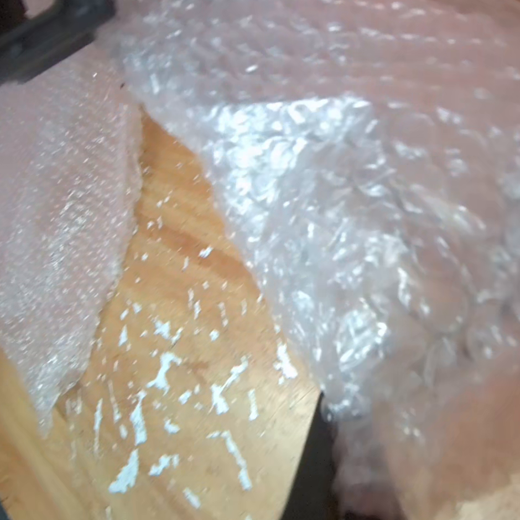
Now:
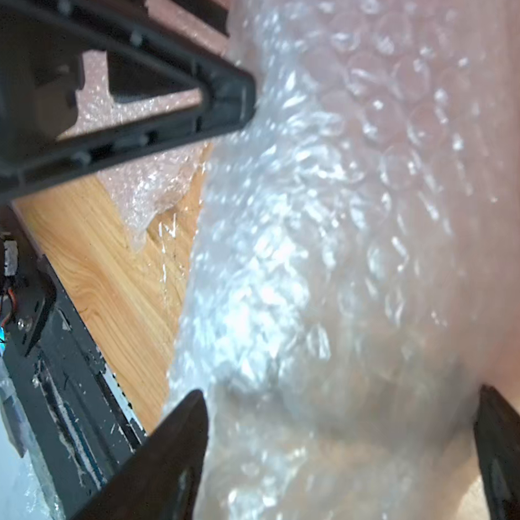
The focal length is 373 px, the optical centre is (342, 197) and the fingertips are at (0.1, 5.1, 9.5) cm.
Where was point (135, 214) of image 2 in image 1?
[42, 398]
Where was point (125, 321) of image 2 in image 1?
[43, 506]
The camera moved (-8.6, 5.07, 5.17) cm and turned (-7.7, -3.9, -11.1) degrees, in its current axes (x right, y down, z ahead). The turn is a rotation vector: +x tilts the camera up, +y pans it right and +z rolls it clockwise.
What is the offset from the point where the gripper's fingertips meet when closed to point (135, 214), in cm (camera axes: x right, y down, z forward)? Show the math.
Same point in image 1: (42, 398)
Lens distortion: small
With the camera's turn undone = (42, 398) rotated by (7.7, 3.9, 11.1) degrees = (70, 278)
Parallax in x = 70 - 135 = -65 px
Pixels from centre = 70 - 342 = -272 px
Depth = (focal length * move right - pixels from centre * move ahead) / parallax = (373 * (-8.6) - (-272) * 5.17) / (-65) = (-3207.8 - (-1406.24)) / (-65) = -1801.56 / (-65) = 27.7 cm
Right of the camera = (x - centre x) * depth / focal length = (135 - 342) * 27.7 / 373 = -15.4 cm
Down from the camera = (y - centre y) * depth / focal length = (214 - 197) * 27.7 / 373 = 1.3 cm
Offset = (right, down, depth) - fingertips = (-15.4, 1.3, 27.7) - (0.1, 5.1, 9.5) = (-15.5, -3.8, 18.2) cm
If I closed now, would that point be between the fingertips? no
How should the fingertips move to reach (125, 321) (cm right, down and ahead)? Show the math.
Same point in image 1: (43, 506)
Lens distortion: small
With the camera's turn undone = (43, 506) rotated by (7.7, 3.9, 11.1) degrees = (63, 366)
Parallax in x = 63 - 125 = -62 px
Pixels from centre = 63 - 342 = -279 px
Depth = (focal length * move right - pixels from centre * move ahead) / parallax = (373 * (-8.6) - (-279) * 5.17) / (-62) = (-3207.8 - (-1442.43)) / (-62) = -1765.37 / (-62) = 28.5 cm
Right of the camera: about -16.6 cm
Down from the camera: about 8.9 cm
Offset = (right, down, depth) - fingertips = (-16.6, 8.9, 28.5) - (0.1, 5.1, 9.5) = (-16.7, 3.8, 19.0) cm
If I closed now, would that point be between the fingertips? no
